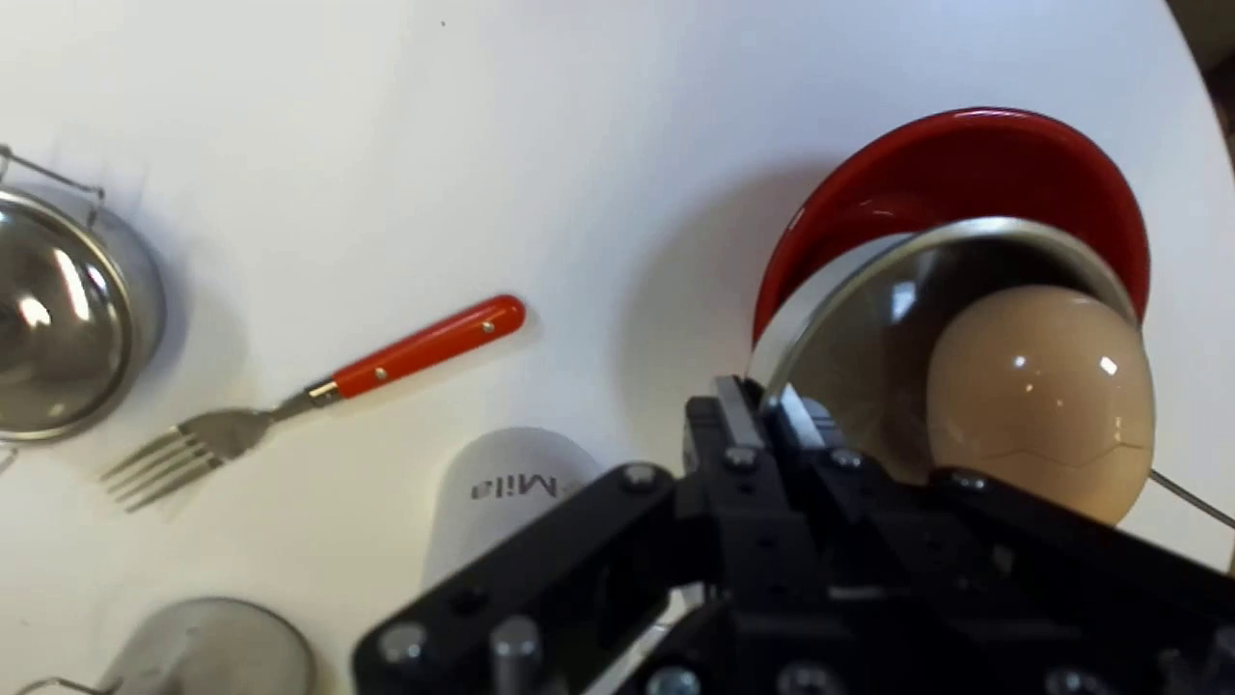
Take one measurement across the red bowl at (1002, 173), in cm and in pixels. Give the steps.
Actual size ≈ 13.6 cm
Edge pixels: (783, 231), (1137, 207)
Size in pixels = √((1137 - 783)² + (231 - 207)²) = 355 px
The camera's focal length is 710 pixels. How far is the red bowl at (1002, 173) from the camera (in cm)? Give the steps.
Depth = focal length · actual size / size in pixels = 710 · 13.6 / 355 = 27.2 cm
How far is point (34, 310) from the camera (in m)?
0.255
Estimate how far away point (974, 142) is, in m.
0.266
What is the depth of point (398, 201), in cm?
29.2
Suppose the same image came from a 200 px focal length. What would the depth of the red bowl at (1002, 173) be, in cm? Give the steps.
Depth = focal length · actual size / size in pixels = 200 · 13.6 / 355 = 7.7 cm
